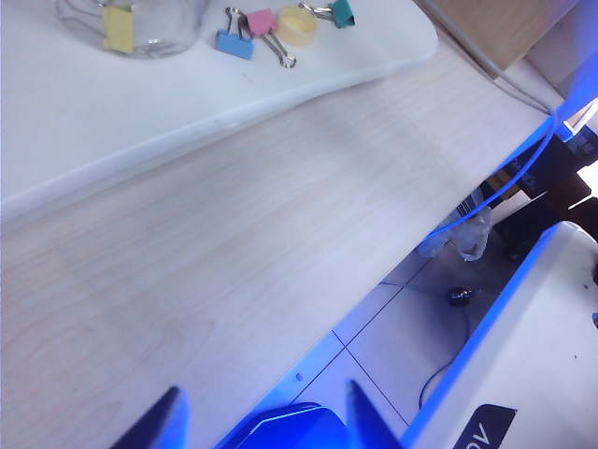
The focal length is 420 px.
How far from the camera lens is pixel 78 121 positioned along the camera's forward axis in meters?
0.23

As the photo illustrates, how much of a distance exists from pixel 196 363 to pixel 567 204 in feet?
5.08

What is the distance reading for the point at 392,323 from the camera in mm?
1196

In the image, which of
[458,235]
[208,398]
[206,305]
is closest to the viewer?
[208,398]

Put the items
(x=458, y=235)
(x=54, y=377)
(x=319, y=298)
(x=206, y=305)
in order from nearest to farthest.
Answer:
(x=54, y=377) < (x=206, y=305) < (x=319, y=298) < (x=458, y=235)

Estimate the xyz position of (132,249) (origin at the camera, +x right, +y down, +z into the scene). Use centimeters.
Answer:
(-11.0, 1.5, 26.9)

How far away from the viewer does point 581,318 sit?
39.0 cm

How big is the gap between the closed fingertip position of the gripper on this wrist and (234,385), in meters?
0.18

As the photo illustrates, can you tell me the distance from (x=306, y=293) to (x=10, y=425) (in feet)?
0.60

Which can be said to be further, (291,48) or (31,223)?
(291,48)

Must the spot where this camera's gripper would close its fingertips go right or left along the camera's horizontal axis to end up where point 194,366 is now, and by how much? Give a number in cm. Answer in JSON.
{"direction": "left", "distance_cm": 5.7}

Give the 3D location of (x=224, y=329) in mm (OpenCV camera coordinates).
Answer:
(-52, 66, 270)

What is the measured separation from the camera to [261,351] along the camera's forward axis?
0.898 feet

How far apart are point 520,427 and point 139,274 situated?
0.926 ft

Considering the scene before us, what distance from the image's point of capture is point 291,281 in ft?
1.00

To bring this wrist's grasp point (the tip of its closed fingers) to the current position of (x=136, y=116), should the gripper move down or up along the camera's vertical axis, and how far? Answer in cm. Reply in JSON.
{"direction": "up", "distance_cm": 10.1}

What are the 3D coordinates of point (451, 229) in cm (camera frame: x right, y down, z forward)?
(45.3, 1.2, 132.9)

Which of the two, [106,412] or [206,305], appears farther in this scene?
[206,305]

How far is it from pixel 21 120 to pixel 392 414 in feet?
3.49

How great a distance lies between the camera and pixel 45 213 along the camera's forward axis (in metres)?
0.23

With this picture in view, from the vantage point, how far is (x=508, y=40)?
21.58 inches

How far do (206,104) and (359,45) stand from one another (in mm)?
170

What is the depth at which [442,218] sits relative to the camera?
40.4 centimetres

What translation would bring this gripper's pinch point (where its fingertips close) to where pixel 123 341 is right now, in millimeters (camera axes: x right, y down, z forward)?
(-95, 28, 148)

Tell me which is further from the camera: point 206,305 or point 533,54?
point 533,54

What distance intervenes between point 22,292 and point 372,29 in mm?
347

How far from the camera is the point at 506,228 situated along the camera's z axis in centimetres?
155.3
